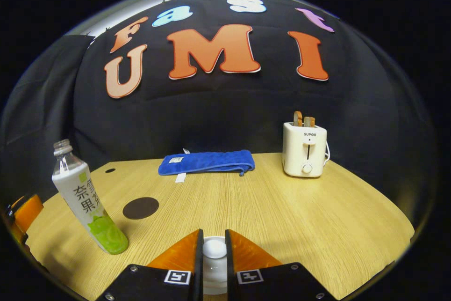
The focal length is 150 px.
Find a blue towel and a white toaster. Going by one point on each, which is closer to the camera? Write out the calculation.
Blue towel: pixel (197, 162), depth ≈ 52.9 cm
White toaster: pixel (305, 139), depth ≈ 34.5 cm
Depths: 34.5 < 52.9
Answer: white toaster
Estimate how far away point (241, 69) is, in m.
0.454
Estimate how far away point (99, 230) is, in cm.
13.3
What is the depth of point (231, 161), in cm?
51.6
